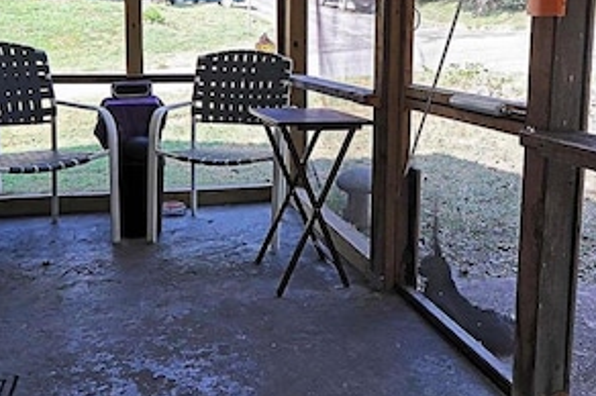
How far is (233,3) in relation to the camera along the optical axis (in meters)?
4.10

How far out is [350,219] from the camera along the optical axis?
11.1 feet

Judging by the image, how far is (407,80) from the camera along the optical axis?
2553 mm

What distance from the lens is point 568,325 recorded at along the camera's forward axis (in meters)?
1.75

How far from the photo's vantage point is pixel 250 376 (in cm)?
217

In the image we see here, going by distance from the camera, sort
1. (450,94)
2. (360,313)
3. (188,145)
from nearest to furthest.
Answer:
1. (450,94)
2. (360,313)
3. (188,145)

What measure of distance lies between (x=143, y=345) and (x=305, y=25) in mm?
2234

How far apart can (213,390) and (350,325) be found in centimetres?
63

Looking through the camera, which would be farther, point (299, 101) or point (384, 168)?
point (299, 101)

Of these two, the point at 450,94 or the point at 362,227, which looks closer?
the point at 450,94

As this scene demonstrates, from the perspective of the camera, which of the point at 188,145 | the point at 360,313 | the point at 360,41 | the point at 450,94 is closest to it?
the point at 450,94

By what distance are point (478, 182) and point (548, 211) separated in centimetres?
60

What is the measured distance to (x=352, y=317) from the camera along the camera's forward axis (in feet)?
8.49

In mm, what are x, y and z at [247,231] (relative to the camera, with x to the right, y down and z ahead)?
(-262, 169, 3656)

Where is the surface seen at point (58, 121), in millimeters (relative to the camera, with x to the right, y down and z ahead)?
(-1259, -421, 3548)

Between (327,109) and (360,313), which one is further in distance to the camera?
(327,109)

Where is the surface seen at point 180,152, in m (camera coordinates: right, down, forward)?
(-0.59, -0.25, 3.37)

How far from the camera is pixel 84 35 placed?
394 centimetres

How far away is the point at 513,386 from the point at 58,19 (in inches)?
135

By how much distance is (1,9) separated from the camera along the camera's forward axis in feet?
13.8

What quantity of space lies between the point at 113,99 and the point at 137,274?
45.2 inches

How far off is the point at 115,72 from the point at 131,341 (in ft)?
6.41

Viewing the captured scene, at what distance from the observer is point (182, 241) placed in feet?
11.4
